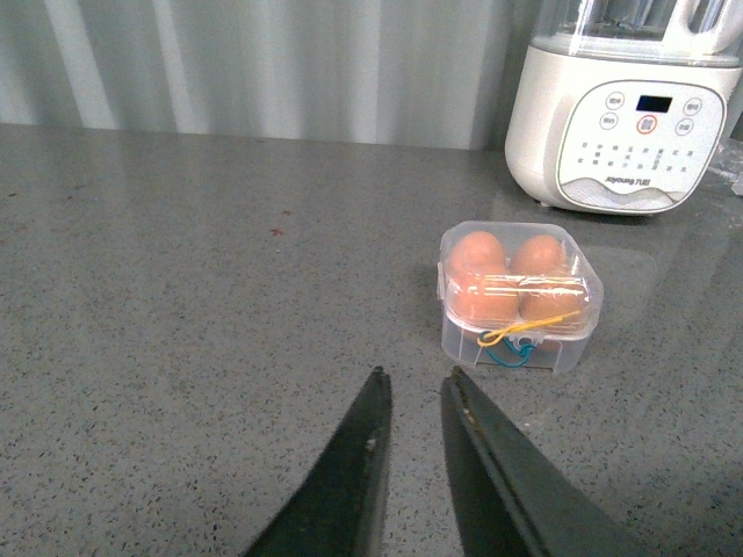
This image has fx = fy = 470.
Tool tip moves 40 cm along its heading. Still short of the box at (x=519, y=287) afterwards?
No
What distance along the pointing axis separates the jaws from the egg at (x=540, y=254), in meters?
0.220
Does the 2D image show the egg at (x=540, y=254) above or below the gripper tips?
Above
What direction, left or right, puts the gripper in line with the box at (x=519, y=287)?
right
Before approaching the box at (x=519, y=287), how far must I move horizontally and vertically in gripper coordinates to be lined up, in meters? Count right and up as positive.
(0.084, -0.076)
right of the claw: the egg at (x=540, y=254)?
Yes
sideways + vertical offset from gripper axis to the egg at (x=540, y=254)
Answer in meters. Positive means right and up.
(0.113, -0.077)
